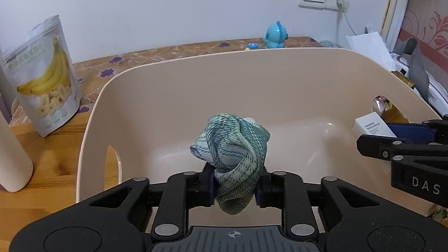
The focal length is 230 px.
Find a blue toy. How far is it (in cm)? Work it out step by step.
Position in the image: (277, 35)
Edges: (264, 34), (288, 34)
Apparent size = 288 - 264 = 24 px
Physical size ≈ 5.0 cm
Distance = focal length · physical size / apparent size = 230 · 5.0 / 24 = 47.9 cm
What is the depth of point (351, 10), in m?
0.593
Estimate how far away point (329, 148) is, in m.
0.279
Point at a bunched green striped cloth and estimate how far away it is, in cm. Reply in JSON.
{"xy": [236, 149], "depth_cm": 11.9}
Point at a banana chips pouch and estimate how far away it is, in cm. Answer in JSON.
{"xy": [47, 78], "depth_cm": 24.9}
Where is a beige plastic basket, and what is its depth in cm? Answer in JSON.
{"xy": [205, 78], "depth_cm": 22.9}
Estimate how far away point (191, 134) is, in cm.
26.4
